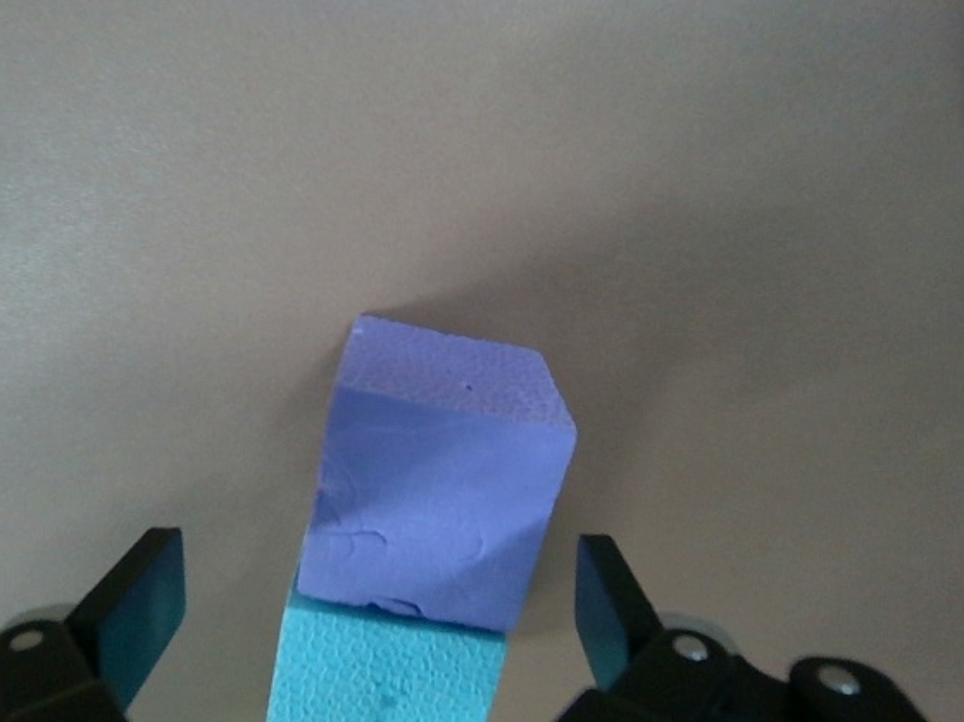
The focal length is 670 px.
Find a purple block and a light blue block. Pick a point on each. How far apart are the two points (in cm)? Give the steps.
Purple block: at (449, 433), depth ≈ 15.4 cm
Light blue block: at (350, 662), depth ≈ 17.1 cm
Offset across the image ≈ 6.7 cm
Depth offset = 17.1 − 15.4 = 1.7 cm
Distance = √(offset across the image² + depth offset²) = √(6.7² + 1.7²) = 6.9 cm
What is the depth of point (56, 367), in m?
0.213
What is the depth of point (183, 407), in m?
0.217
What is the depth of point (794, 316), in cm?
20.7
